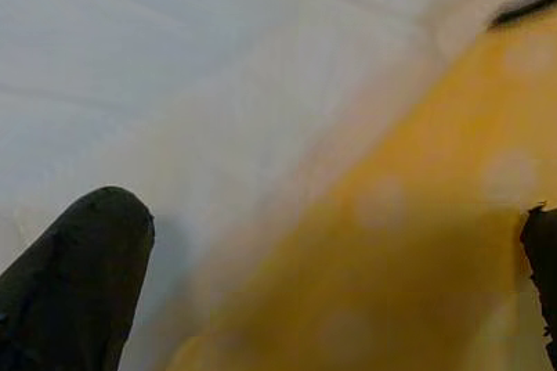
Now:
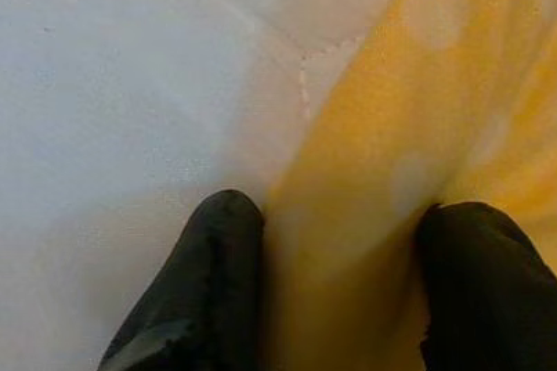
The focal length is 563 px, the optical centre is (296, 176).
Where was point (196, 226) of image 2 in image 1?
on the gripper
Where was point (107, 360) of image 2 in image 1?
on the gripper
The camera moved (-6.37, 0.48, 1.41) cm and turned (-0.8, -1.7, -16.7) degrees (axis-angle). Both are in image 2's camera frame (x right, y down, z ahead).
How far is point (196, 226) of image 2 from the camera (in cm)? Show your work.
Same point in image 1: it moves with the camera, so can't triangulate
Depth by eye ≈ 8.3 cm
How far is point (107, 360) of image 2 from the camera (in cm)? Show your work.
Same point in image 1: it moves with the camera, so can't triangulate
Depth by eye ≈ 6.5 cm
